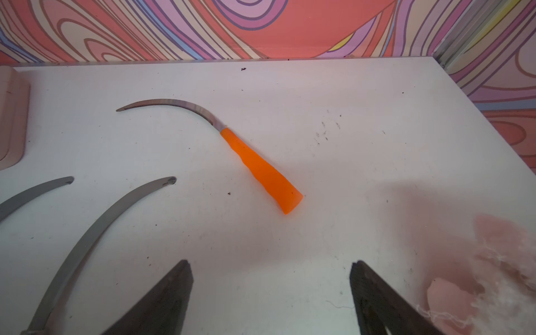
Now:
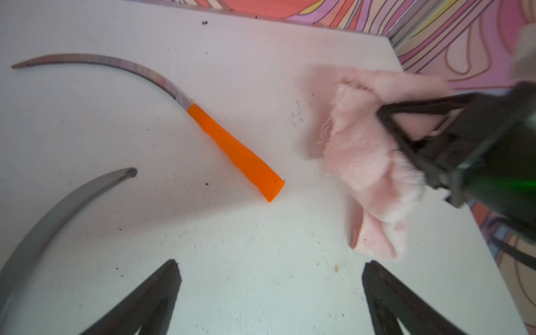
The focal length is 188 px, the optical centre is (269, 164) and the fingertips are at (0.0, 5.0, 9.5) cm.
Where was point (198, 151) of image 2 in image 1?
[225, 165]
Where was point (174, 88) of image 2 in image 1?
[212, 116]
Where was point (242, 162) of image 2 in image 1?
[261, 174]
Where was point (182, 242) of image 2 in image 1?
[201, 243]
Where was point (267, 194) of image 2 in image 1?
[284, 206]
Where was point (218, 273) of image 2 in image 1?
[229, 279]
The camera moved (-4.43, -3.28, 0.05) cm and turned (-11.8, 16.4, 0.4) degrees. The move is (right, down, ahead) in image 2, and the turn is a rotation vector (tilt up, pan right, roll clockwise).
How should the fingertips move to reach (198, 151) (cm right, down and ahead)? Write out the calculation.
Same point in image 1: (225, 165)
Lens distortion: small
Without the rotation = (225, 165) rotated by (11.8, -16.4, -0.4) degrees = (160, 124)
Parallax in x = 160 - 198 = -38 px
Pixels from centre = 160 - 269 = -109 px
Depth = (focal length * move right - pixels from centre * move ahead) / parallax = (188 * (-4.43) - (-109) * 0.05) / (-38) = (-832.84 - (-5.45)) / (-38) = -827.39 / (-38) = 21.8 cm
Right of the camera = (x - centre x) * depth / focal length = (198 - 269) * 21.8 / 188 = -8.2 cm
Down from the camera = (y - centre y) * depth / focal length = (151 - 164) * 21.8 / 188 = -1.5 cm
From the fingertips = (right, down, depth) - fingertips = (-8.2, -1.5, 21.8) - (0.0, 5.0, 9.5) = (-8.2, -6.5, 12.3) cm
If I closed now, would that point be between the fingertips? no
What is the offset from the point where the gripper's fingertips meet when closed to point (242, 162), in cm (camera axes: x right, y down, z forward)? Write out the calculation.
Same point in image 1: (261, 174)
Lens distortion: small
Without the rotation = (261, 174) rotated by (11.8, -16.4, -0.4) degrees = (204, 134)
Parallax in x = 204 - 242 = -38 px
Pixels from centre = 204 - 269 = -65 px
Depth = (focal length * move right - pixels from centre * move ahead) / parallax = (188 * (-4.43) - (-65) * 0.05) / (-38) = (-832.84 - (-3.25)) / (-38) = -829.59 / (-38) = 21.8 cm
Right of the camera = (x - centre x) * depth / focal length = (242 - 269) * 21.8 / 188 = -3.1 cm
Down from the camera = (y - centre y) * depth / focal length = (162 - 164) * 21.8 / 188 = -0.2 cm
From the fingertips = (right, down, depth) - fingertips = (-3.1, -0.2, 21.8) - (0.0, 5.0, 9.5) = (-3.1, -5.2, 12.3) cm
If I closed now, would that point be between the fingertips? no
